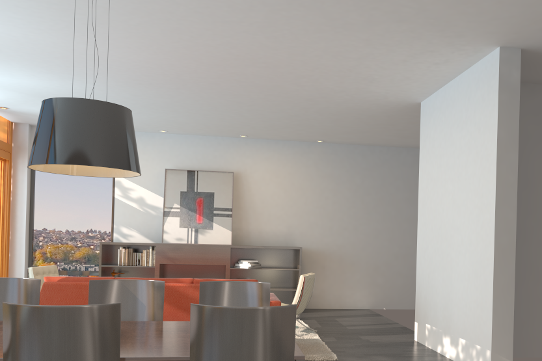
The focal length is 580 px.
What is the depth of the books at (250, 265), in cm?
1022.2
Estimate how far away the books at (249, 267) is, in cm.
1022.2
